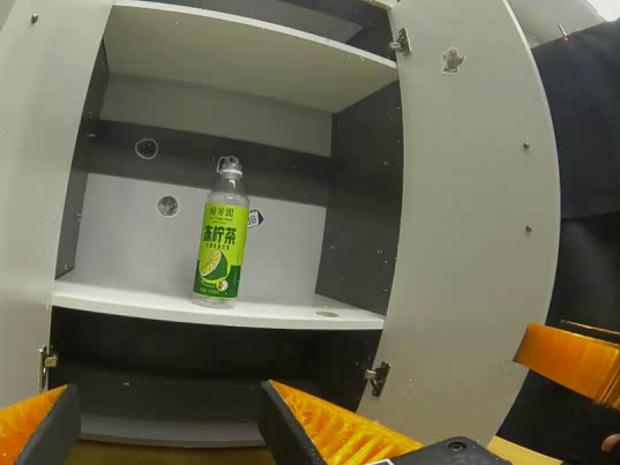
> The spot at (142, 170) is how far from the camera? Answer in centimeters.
61.1 cm
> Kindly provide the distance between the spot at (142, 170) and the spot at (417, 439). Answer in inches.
26.1 in
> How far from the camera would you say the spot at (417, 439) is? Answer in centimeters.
40.9 cm
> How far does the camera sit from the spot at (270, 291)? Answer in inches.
29.2 in
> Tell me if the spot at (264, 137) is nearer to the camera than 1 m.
Yes
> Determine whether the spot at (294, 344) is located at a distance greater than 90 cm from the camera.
No
